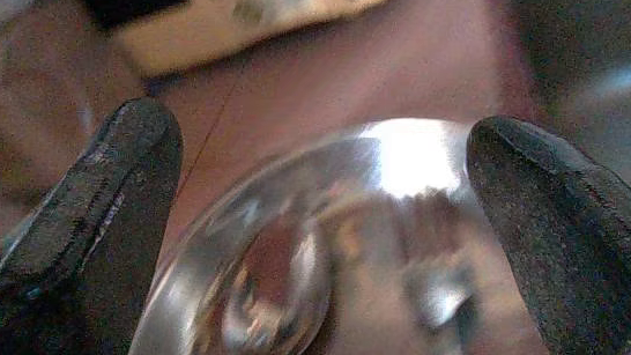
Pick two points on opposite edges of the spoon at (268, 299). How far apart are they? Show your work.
True size ≈ 3.8 cm
Edges: (234, 286), (323, 321)
Apparent size = √((323 - 234)² + (321 - 286)²) = 96 px
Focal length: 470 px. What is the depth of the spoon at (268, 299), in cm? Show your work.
Distance from the camera = focal length · true size / apparent size = 470 · 3.8 / 96 = 18.6 cm
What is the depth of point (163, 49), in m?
0.358
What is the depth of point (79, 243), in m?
0.060
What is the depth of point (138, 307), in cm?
7.5
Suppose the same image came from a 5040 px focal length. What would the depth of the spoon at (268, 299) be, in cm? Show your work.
Distance from the camera = focal length · true size / apparent size = 5040 · 3.8 / 96 = 199.5 cm
